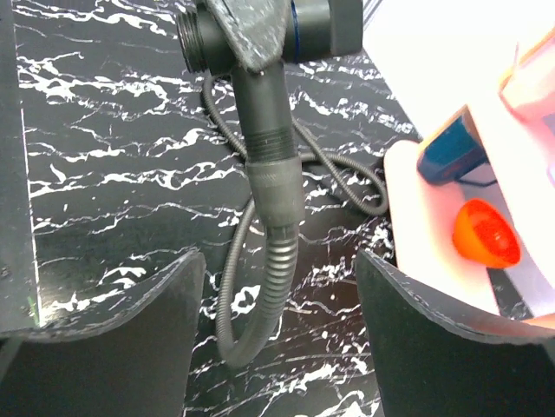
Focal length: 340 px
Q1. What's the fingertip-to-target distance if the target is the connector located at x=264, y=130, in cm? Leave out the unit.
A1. 5.5

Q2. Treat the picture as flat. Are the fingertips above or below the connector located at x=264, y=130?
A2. below

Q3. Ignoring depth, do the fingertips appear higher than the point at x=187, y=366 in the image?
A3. yes

